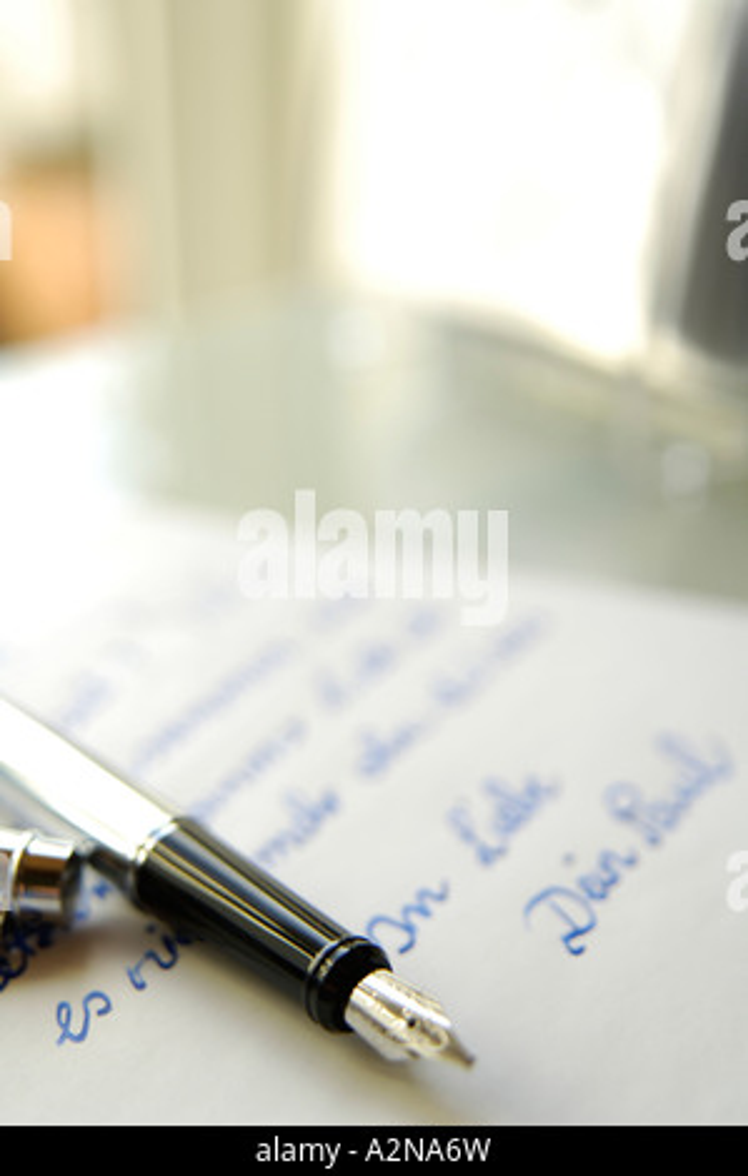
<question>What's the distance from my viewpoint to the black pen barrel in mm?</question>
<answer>233 millimetres</answer>
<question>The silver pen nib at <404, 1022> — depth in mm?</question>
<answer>216 millimetres</answer>
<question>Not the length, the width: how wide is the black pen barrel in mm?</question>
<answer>11 millimetres</answer>
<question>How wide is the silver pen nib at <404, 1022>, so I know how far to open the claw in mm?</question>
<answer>9 millimetres</answer>
